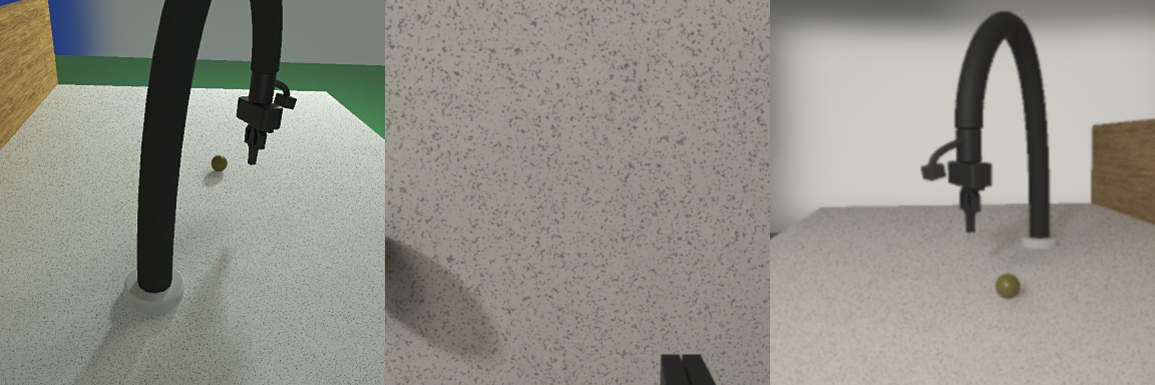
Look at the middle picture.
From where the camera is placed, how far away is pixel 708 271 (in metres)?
0.199

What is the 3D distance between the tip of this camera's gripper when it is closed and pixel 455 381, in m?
0.149

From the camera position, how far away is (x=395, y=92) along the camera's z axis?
0.590 feet

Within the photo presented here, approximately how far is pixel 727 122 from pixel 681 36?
0.149 ft

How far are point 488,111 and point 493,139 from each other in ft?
0.043

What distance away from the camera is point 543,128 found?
0.599 ft

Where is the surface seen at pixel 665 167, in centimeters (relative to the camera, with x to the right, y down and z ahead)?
(4.3, -1.2, 18.6)

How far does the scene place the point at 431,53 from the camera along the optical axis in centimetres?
17.5

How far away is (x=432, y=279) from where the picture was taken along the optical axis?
202 mm

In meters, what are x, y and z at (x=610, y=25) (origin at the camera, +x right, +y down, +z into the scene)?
(0.014, -0.074, 0.171)

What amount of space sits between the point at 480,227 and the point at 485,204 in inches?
0.48

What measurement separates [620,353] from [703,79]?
149 mm

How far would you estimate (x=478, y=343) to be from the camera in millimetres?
211

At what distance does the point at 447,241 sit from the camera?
0.647 feet

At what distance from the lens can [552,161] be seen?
0.186m

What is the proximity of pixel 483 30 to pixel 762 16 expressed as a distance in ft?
0.409

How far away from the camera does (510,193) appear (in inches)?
7.50

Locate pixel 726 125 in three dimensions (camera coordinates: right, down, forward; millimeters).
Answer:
(71, -32, 181)
